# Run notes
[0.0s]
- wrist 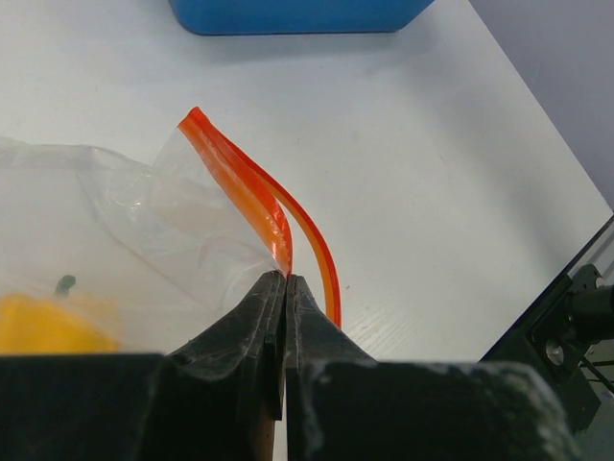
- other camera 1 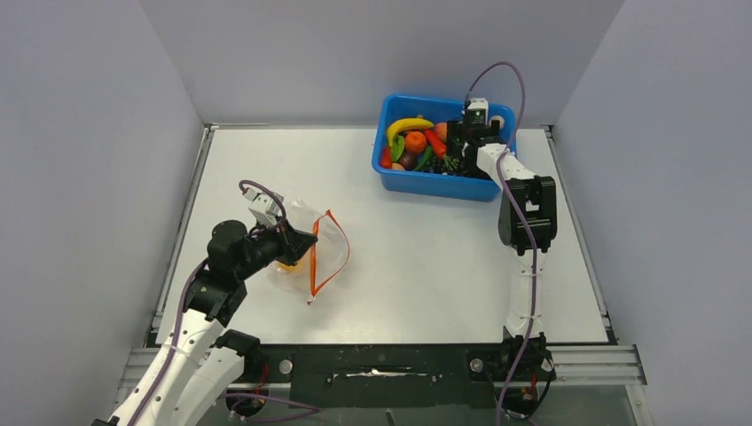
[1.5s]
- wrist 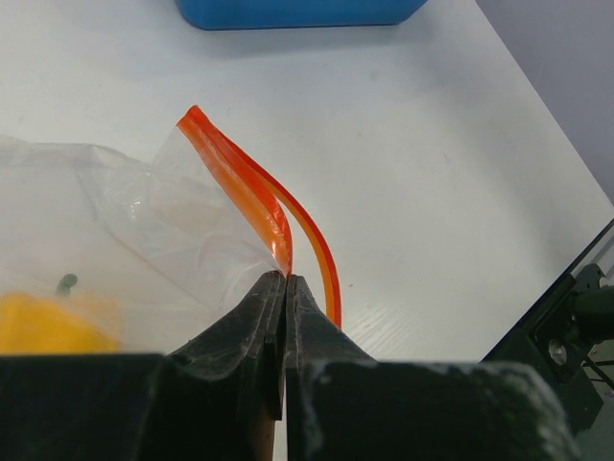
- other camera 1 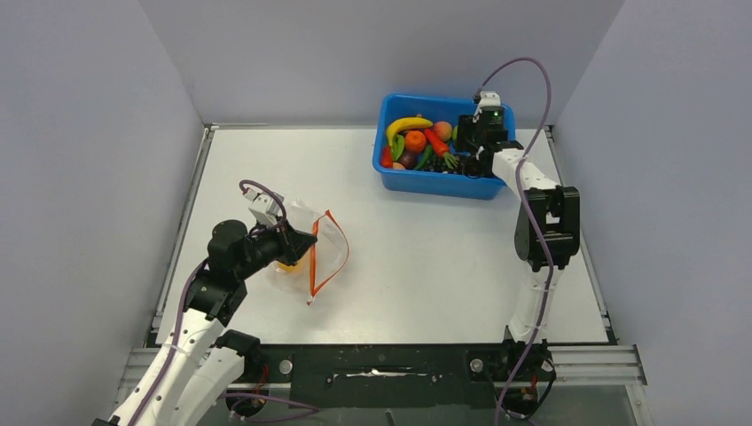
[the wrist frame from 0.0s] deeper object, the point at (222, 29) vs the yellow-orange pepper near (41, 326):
the point at (222, 29)
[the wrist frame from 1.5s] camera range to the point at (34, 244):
295 mm
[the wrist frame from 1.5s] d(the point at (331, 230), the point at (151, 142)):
187 mm
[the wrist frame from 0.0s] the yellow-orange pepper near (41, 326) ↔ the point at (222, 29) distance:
331 mm
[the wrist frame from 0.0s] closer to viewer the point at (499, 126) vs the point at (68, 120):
the point at (68, 120)
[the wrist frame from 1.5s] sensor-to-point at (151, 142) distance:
367 mm
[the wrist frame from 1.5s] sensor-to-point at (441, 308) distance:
444 mm
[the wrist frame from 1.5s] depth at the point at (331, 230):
416 mm
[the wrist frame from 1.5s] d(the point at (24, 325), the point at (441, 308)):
375 mm
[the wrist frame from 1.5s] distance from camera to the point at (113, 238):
318 mm
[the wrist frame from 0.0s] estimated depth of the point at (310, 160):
440 mm
